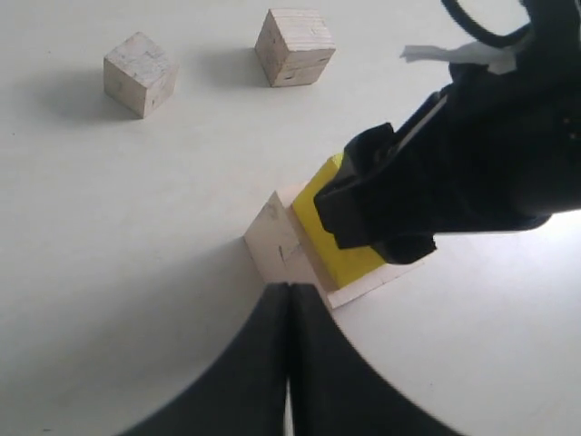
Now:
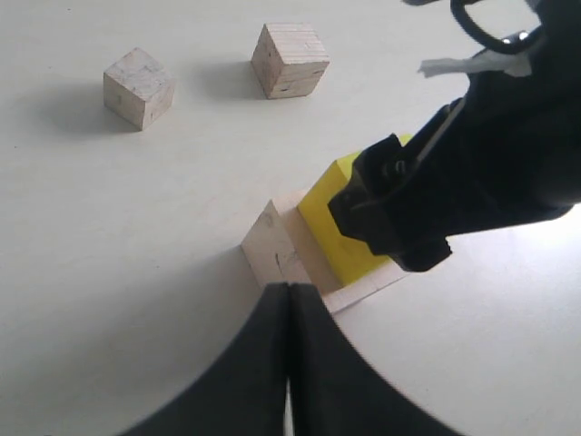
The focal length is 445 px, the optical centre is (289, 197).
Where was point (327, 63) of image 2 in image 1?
[333, 50]
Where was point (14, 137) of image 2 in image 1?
[12, 123]
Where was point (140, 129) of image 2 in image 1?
[141, 117]
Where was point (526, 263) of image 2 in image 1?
[533, 258]
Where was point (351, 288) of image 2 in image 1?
[357, 283]
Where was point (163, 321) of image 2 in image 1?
[164, 313]
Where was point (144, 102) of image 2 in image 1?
[146, 88]
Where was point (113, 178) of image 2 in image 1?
[113, 167]
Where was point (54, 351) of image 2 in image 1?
[53, 343]
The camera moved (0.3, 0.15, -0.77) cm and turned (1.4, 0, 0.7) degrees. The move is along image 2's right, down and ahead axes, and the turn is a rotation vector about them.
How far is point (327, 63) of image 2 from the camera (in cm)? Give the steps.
Same point in image 1: (333, 50)
Lens distortion: small
With the camera's turn undone = (333, 50) rotated by (-1.4, 0, -0.7) degrees = (331, 61)
Parallax in x = 331 − 327 = 4 px, too small to triangulate
Estimated depth ≈ 41.8 cm
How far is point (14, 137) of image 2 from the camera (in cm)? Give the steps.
Same point in image 1: (12, 123)
Lens distortion: small
With the camera's turn undone = (12, 123) rotated by (-1.4, 0, -0.7) degrees = (12, 138)
Parallax in x = 12 − 14 = -2 px, too small to triangulate
Estimated depth ≈ 33.1 cm
